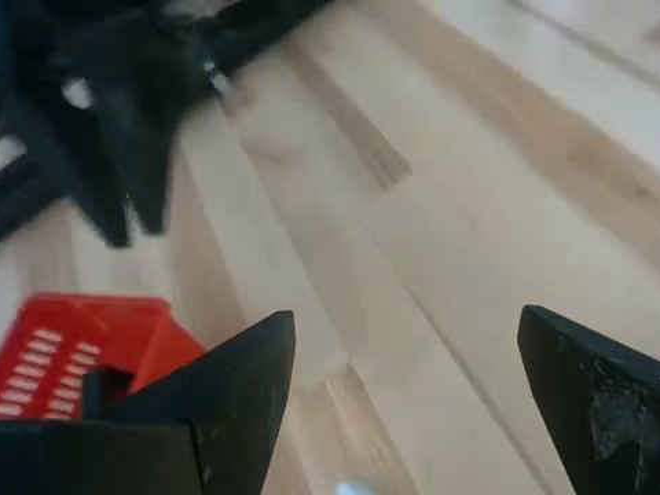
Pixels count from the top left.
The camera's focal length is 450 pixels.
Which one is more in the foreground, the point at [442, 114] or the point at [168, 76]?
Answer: The point at [168, 76] is closer.
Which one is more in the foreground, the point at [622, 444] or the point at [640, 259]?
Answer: The point at [622, 444] is closer.
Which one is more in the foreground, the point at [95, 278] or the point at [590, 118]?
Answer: The point at [590, 118] is closer.
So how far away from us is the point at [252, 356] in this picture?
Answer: Roughly 7.9 cm.
